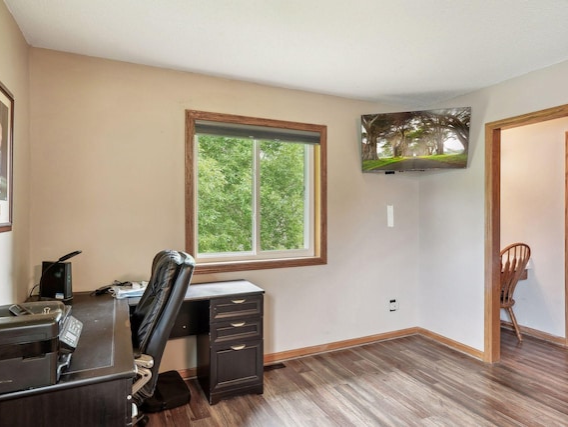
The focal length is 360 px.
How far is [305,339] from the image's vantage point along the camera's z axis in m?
3.39

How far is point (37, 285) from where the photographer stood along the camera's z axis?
252cm

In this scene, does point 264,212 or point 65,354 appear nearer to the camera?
point 65,354

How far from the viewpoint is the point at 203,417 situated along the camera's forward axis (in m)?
2.36

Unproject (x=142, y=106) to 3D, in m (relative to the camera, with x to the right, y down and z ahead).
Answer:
(-1.10, -0.83, 2.79)

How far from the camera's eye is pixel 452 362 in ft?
10.5

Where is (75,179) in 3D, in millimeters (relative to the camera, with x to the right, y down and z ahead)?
(-1508, -246, 2606)

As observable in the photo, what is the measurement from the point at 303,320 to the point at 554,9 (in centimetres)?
289

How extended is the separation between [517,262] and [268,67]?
10.3 feet

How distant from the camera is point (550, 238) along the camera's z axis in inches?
147

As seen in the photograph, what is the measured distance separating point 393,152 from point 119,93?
8.12ft

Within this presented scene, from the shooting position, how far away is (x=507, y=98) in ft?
10.0

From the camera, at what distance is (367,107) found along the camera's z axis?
3.70m

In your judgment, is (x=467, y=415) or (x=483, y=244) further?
(x=483, y=244)

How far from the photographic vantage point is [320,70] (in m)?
2.88

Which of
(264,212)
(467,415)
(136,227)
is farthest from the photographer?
(264,212)

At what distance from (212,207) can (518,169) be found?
3.45 m

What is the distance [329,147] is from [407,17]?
1.54 metres

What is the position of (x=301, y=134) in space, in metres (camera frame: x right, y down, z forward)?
(0.17, -0.75, 3.38)

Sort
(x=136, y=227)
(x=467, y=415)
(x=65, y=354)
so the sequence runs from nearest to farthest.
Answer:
1. (x=65, y=354)
2. (x=467, y=415)
3. (x=136, y=227)

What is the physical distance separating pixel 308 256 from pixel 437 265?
1410 millimetres

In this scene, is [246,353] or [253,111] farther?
[253,111]

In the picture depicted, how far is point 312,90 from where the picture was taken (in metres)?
3.36
